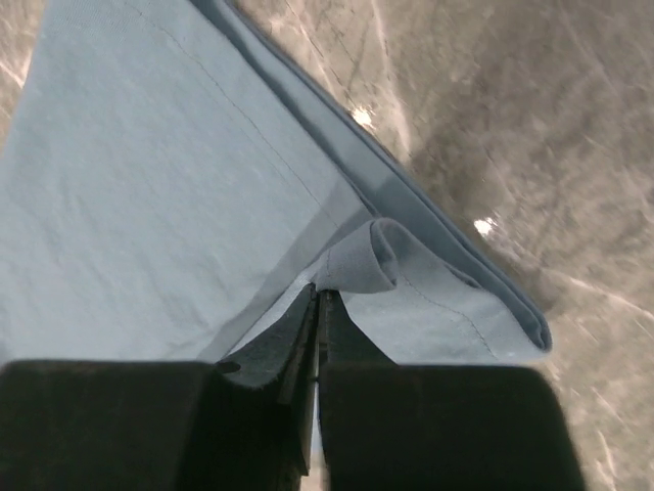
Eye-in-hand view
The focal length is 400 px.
Operator: State whether the cloth at [185, 181] appears left or right of the gripper.
Options: right | left
Robot: left
Operator: The cloth at [185, 181] — depth?
Options: 7.4 inches | 3.5 inches
Robot: 7.4 inches
